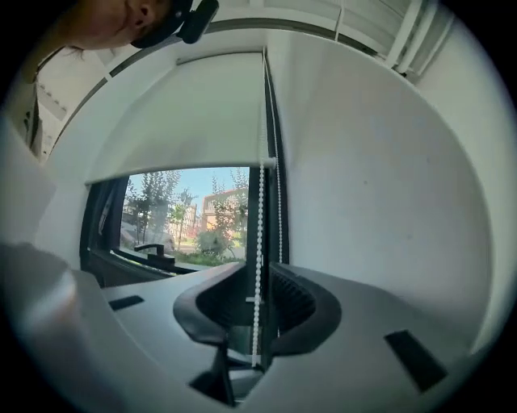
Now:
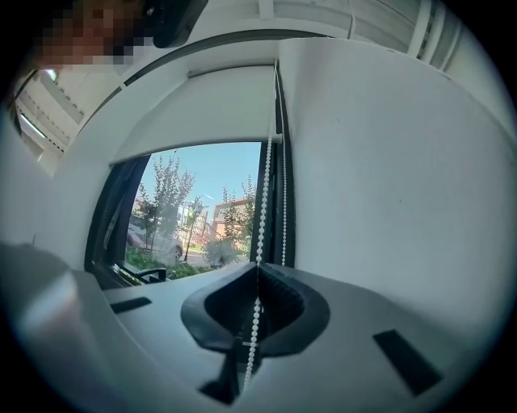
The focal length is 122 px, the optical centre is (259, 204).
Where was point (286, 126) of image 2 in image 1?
[274, 107]
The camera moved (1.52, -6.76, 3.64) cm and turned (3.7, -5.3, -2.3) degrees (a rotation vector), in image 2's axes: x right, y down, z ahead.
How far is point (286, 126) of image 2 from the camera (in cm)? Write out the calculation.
Match in image 1: (274, 107)
Lens distortion: too large to triangulate
Depth ≈ 31.6 cm
